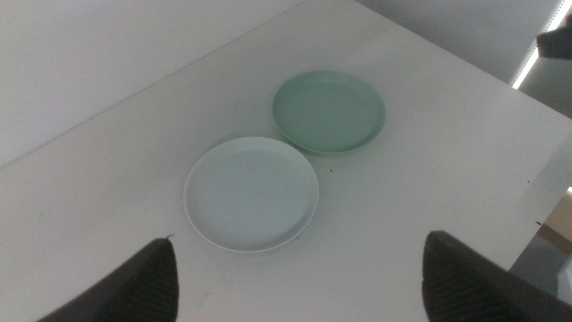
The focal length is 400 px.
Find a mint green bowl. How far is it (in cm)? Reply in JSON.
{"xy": [328, 110], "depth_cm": 66.6}
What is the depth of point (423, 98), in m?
0.684
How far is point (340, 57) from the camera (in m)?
0.745
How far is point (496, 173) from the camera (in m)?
0.596
